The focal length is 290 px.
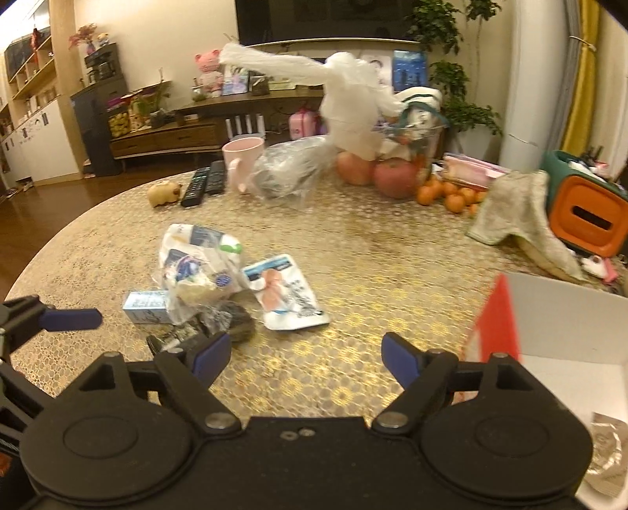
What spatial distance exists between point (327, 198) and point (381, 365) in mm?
338

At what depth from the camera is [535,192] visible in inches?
14.64

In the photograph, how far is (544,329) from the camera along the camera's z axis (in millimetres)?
223

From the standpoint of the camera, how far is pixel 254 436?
0.165ft

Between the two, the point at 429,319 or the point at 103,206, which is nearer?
the point at 429,319

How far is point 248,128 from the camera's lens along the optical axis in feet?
5.986

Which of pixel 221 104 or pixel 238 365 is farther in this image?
pixel 221 104

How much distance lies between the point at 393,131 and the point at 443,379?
1.495 feet

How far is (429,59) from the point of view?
1.312m

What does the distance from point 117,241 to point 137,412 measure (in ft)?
1.796

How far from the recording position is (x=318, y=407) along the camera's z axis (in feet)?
0.812

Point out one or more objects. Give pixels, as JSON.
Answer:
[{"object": "silver packet", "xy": [607, 451]}]

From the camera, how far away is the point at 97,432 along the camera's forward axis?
41 millimetres

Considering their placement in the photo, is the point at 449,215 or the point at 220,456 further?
the point at 449,215

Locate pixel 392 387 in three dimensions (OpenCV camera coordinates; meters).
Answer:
(0.080, 0.114, 0.255)

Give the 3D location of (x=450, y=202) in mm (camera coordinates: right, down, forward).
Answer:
(251, -116, 466)

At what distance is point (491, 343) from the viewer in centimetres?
20.0

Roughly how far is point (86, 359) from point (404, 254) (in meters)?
0.460
